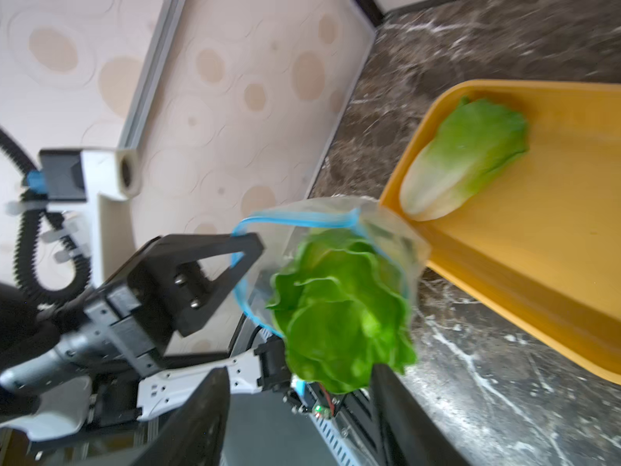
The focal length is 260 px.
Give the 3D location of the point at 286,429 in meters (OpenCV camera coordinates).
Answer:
(-0.056, 0.414, 0.590)

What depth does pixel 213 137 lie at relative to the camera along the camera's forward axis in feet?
1.92

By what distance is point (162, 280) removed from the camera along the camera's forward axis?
0.18 m

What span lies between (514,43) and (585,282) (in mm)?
357

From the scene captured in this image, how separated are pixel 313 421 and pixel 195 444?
572 mm

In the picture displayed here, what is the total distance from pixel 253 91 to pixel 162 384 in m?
0.58

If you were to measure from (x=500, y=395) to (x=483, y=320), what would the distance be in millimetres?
88

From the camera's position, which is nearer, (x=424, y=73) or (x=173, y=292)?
(x=173, y=292)

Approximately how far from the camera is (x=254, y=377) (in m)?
0.46

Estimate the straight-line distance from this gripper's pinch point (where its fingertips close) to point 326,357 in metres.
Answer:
0.11

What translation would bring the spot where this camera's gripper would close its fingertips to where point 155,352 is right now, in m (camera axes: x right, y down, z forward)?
(-0.101, 0.024, 0.075)

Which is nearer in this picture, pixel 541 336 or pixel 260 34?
pixel 541 336

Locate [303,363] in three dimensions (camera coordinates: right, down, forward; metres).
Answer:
(-0.006, 0.093, 0.199)

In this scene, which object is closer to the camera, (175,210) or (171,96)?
(171,96)

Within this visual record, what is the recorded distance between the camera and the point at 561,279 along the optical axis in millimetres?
332

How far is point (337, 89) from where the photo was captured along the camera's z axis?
730 millimetres

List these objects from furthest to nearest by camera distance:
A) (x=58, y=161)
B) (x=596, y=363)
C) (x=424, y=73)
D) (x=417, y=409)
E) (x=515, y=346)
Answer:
1. (x=424, y=73)
2. (x=515, y=346)
3. (x=596, y=363)
4. (x=58, y=161)
5. (x=417, y=409)

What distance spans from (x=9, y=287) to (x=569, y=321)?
531 millimetres

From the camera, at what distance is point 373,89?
0.63 metres

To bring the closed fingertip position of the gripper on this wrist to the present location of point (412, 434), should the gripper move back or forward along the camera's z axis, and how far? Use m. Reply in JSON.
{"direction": "back", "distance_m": 0.031}

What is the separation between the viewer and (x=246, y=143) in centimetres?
63.5

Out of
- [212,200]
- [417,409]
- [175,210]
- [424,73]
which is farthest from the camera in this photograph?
[212,200]

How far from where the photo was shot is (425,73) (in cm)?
53.7

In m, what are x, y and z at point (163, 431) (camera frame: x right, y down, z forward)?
(-0.037, 0.046, 0.063)

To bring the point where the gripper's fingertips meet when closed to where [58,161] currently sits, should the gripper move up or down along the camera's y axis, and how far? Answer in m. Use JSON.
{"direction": "up", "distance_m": 0.091}

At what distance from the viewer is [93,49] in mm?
423

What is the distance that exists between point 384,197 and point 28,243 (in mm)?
432
